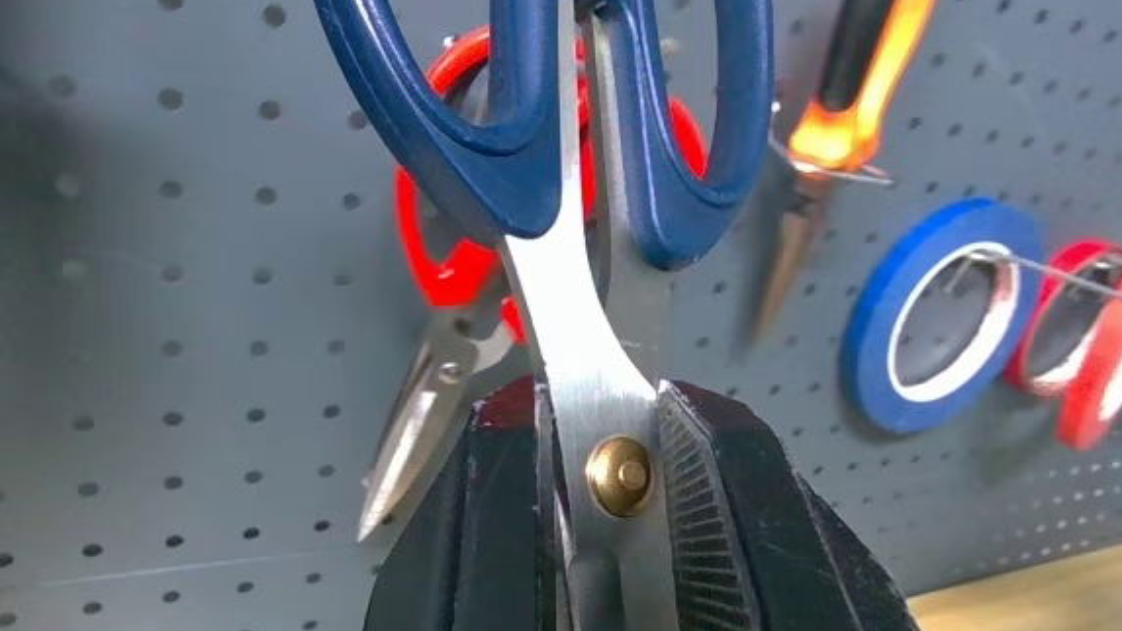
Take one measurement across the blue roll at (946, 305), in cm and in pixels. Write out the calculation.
Actual size ≈ 11.0 cm
Endpoints: (877, 422), (1006, 207)
Size in pixels = √((1006 - 877)² + (422 - 207)²) = 251 px
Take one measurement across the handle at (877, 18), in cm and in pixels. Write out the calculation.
Actual size ≈ 2.7 cm
Endpoints: (842, 5), (921, 35)
Size in pixels = √((921 - 842)² + (35 - 5)²) = 85 px
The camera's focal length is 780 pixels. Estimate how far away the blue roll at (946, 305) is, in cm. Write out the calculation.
Depth = focal length × actual size / size in pixels = 780 × 11.0 / 251 = 34.2 cm
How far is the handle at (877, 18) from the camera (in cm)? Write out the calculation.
Depth = focal length × actual size / size in pixels = 780 × 2.7 / 85 = 24.8 cm
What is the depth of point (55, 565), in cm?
26.0
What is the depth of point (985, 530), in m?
0.476
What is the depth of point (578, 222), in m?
0.103
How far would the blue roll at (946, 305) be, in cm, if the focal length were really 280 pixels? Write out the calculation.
Depth = focal length × actual size / size in pixels = 280 × 11.0 / 251 = 12.3 cm
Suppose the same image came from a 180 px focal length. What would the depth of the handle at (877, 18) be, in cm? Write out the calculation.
Depth = focal length × actual size / size in pixels = 180 × 2.7 / 85 = 5.7 cm
